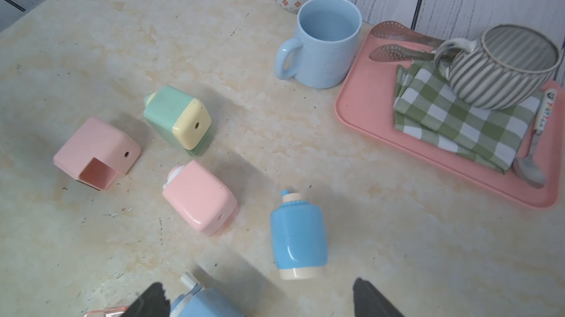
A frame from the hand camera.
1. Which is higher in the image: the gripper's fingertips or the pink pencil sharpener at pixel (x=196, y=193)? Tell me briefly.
The pink pencil sharpener at pixel (x=196, y=193) is higher in the image.
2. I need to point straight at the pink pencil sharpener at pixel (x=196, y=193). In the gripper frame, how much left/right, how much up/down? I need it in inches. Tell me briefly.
You'd move 2.9 in left and 2.3 in down.
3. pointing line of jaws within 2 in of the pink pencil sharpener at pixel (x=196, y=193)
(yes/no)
no
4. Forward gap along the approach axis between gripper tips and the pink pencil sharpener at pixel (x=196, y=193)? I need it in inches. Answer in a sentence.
The fingertips would draw level with the pink pencil sharpener at pixel (x=196, y=193) after a forward move of 5.7 in.
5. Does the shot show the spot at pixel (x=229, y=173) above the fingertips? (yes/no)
Yes.
